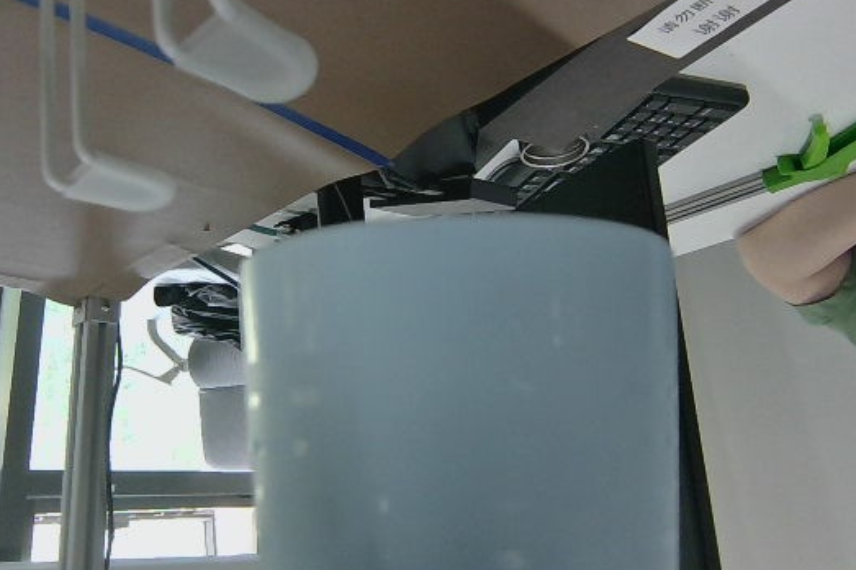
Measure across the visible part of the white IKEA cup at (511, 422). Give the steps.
True size ≈ 7.6 cm
Edge pixels: (249, 422), (676, 422)
Size in pixels = 676 − 249 = 427 px
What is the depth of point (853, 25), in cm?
58.8
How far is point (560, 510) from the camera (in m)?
0.115
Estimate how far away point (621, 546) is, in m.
0.120
